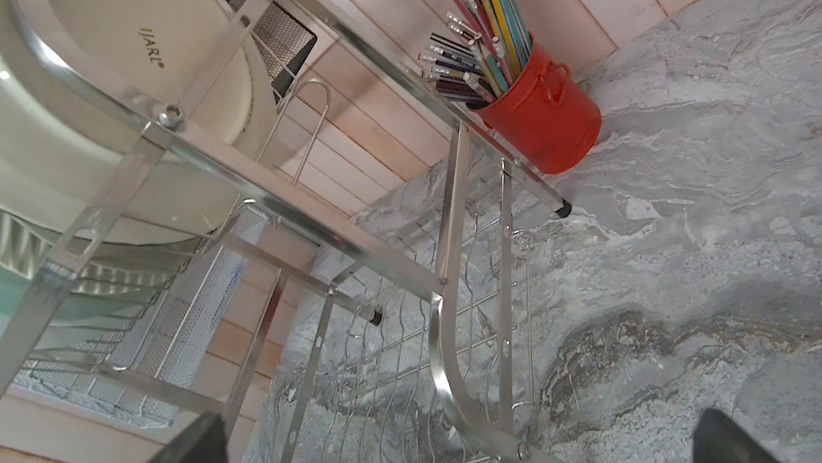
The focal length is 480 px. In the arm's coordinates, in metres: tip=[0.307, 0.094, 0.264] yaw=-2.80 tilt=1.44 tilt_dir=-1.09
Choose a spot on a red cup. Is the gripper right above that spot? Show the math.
Red cup: pixel (544, 114)
Going straight down, the gripper lands: below the image
Gap right in the image ≈ -0.047 m
Gap up in the image ≈ 0.355 m
Image right, in the arm's axes = (cos(yaw), sin(yaw)) = (cos(-2.80), sin(-2.80)) = (-0.942, -0.335)
Image up, in the arm's axes = (-sin(yaw), cos(yaw)) = (0.335, -0.942)
Move = gap right · image right + gap up · image up = -0.047 · (-0.942, -0.335) + 0.355 · (0.335, -0.942) = (0.163, -0.319) m
New position = tip + move = (0.307, 0.094) + (0.163, -0.319) = (0.470, -0.225) m
Length of the move = √(0.163² + (-0.319)²) = 0.358 m
Lined up (within 0.02 m)? 0.358 ≥ 0.02, so no
